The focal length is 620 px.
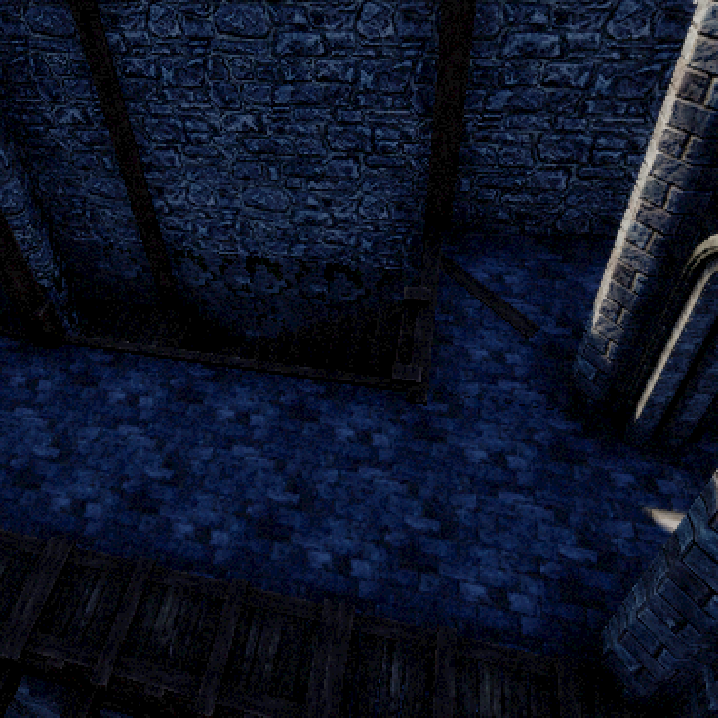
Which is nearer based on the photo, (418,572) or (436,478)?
(418,572)

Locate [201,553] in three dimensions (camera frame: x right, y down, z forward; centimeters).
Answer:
(-169, 198, 670)

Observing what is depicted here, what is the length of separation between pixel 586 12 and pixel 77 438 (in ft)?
26.4

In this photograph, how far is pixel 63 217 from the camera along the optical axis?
440 inches

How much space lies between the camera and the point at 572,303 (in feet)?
29.7

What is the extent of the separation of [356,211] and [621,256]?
4.80 m

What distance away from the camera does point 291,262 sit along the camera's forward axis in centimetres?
1120

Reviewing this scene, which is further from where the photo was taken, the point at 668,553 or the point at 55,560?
the point at 55,560

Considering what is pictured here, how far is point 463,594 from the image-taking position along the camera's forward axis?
6.55 meters

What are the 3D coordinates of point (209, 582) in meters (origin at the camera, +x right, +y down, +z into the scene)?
(-1.54, 2.19, 6.48)

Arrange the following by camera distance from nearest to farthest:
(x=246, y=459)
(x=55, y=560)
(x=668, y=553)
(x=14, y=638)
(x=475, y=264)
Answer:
(x=668, y=553) → (x=14, y=638) → (x=55, y=560) → (x=246, y=459) → (x=475, y=264)

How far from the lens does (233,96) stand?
8.75 m

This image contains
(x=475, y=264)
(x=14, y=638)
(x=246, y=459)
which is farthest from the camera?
(x=475, y=264)

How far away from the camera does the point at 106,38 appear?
8.25 meters

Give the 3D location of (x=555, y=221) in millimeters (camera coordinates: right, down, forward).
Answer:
(2908, -2153, 9758)

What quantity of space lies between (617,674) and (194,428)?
4792 millimetres

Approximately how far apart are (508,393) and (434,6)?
488 centimetres

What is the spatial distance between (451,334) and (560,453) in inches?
79.7

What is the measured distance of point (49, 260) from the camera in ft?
34.7

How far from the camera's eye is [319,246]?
10818mm

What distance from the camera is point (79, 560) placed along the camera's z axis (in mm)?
6556

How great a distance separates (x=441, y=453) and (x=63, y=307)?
784cm

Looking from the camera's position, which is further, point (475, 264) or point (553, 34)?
point (475, 264)
